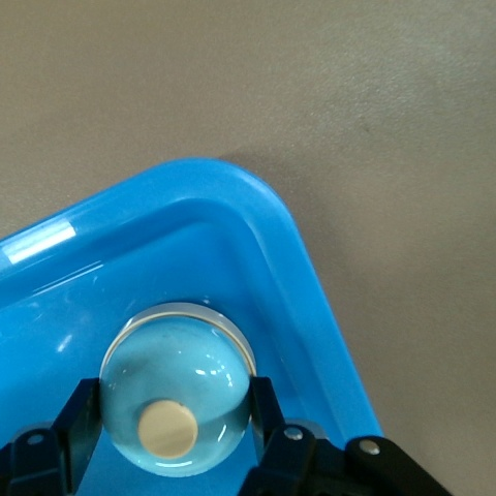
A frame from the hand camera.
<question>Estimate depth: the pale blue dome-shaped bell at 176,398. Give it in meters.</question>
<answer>around 0.134 meters</answer>
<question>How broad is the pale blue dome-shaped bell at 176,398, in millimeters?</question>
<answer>around 53 millimeters</answer>
